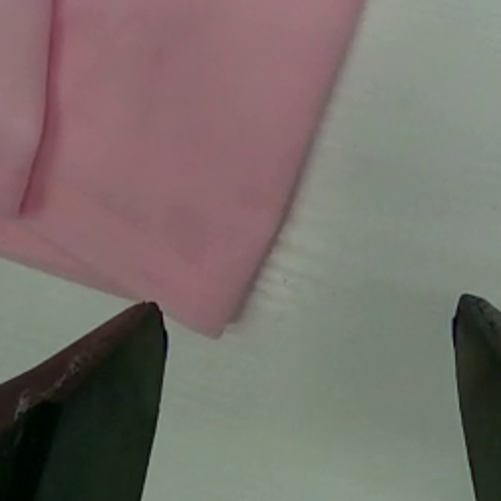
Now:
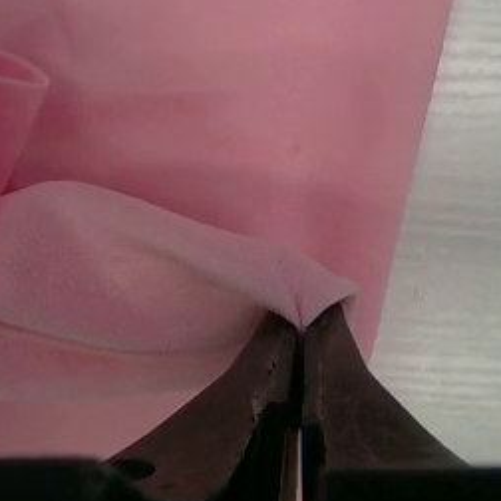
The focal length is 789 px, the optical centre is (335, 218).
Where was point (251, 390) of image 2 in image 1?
on the gripper
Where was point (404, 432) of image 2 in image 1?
on the gripper
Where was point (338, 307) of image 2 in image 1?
on the gripper
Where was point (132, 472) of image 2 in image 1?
on the gripper
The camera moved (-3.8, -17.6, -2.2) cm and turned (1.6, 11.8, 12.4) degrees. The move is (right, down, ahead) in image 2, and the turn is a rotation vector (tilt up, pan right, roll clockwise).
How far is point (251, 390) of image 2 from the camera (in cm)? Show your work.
Same point in image 1: it moves with the camera, so can't triangulate
Depth by eye ≈ 9.8 cm
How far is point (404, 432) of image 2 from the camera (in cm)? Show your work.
Same point in image 1: it moves with the camera, so can't triangulate
Depth by eye ≈ 8.5 cm
